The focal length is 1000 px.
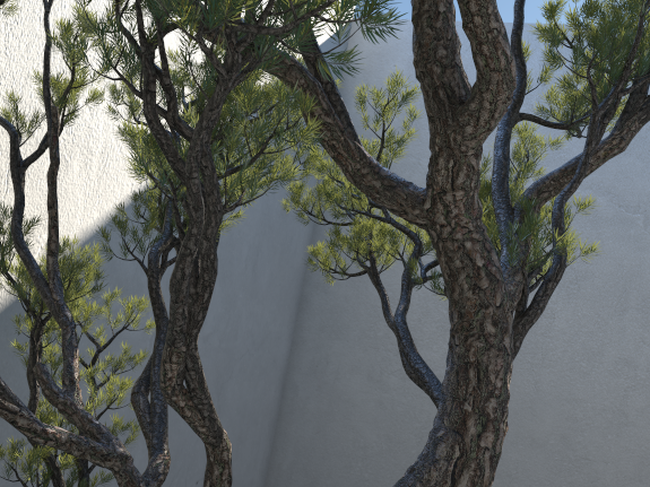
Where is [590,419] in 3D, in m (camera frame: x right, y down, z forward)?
(1.20, 0.79, 4.49)

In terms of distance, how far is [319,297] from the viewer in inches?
201

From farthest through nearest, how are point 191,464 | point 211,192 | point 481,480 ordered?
point 191,464
point 481,480
point 211,192

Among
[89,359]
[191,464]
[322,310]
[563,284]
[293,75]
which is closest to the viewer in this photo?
[293,75]

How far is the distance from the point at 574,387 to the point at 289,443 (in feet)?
4.76

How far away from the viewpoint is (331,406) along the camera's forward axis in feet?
16.4

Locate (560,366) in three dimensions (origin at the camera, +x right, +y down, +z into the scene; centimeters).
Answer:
(108, 57, 459)

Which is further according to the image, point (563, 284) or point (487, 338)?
point (563, 284)

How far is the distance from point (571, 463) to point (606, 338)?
0.59 meters

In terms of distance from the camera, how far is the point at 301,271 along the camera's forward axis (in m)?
5.13

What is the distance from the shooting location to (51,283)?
84.5 inches

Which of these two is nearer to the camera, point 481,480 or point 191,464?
point 481,480

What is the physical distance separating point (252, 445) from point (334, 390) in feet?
1.63

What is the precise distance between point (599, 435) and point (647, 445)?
8.0 inches

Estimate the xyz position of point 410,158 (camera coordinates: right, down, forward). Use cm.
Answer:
(43, -42, 505)

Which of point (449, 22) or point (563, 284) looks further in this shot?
point (563, 284)

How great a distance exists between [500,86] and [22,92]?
6.40 ft

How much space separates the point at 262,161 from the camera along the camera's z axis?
185 cm

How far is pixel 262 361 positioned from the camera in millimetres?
4859

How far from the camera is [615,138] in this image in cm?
210

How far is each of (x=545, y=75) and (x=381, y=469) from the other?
2.89 m

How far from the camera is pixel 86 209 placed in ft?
11.5

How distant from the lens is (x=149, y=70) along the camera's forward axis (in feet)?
4.76
